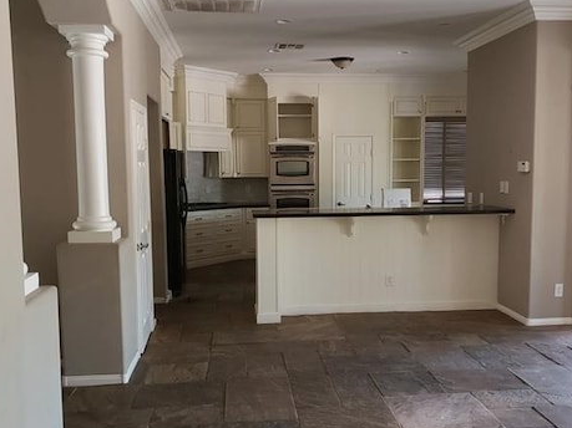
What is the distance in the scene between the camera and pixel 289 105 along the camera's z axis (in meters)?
8.52

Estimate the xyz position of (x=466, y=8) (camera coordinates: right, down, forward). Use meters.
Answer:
(1.59, -1.81, 4.60)

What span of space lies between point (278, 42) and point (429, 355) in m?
3.76

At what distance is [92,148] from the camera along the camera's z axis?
11.3 feet

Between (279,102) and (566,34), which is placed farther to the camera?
(279,102)

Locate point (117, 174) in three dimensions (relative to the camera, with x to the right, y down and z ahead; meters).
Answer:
(-1.16, -0.27, 3.71)

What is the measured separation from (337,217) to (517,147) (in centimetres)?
181

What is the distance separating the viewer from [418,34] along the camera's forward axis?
220 inches

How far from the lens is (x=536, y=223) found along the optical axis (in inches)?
185

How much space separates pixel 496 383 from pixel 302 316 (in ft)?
6.80

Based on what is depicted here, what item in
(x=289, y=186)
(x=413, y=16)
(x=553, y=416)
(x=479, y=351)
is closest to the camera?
(x=553, y=416)

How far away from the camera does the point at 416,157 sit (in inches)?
338

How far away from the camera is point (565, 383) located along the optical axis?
3493mm

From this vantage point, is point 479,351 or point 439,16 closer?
point 479,351

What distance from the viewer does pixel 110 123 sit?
12.0ft

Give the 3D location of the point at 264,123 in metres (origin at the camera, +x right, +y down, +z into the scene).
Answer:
(-0.33, -1.45, 8.52)

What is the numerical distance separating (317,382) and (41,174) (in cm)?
237

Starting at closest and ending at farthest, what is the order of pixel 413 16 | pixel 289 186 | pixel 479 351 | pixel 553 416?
pixel 553 416, pixel 479 351, pixel 413 16, pixel 289 186

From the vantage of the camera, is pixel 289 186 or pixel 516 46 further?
pixel 289 186

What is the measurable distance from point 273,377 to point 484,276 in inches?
108

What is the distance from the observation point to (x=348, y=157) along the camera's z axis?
8.32 m

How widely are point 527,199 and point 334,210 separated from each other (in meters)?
1.78

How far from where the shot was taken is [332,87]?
8239mm
